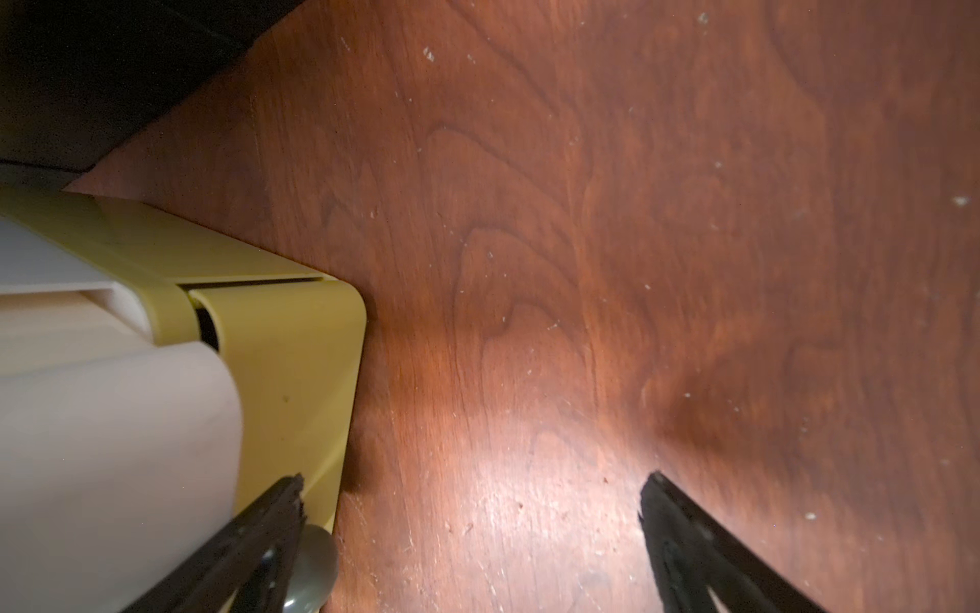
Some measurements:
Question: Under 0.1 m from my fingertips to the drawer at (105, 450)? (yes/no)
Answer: Yes

